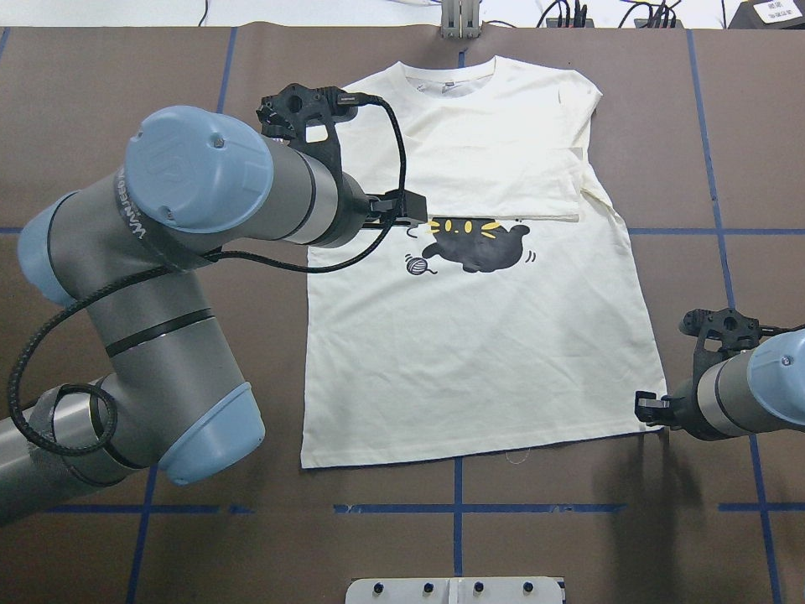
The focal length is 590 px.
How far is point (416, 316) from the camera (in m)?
0.850
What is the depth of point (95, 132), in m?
0.950
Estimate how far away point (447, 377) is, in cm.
81.4
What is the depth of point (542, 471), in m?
0.773
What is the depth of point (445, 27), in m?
1.015
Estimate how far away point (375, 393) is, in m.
0.808
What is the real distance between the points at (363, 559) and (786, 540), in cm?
53.9
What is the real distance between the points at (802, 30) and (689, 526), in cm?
87.8
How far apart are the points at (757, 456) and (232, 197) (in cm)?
73.2
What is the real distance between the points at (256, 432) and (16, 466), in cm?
15.8
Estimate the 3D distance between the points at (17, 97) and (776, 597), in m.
1.364
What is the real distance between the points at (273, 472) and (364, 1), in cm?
94.5
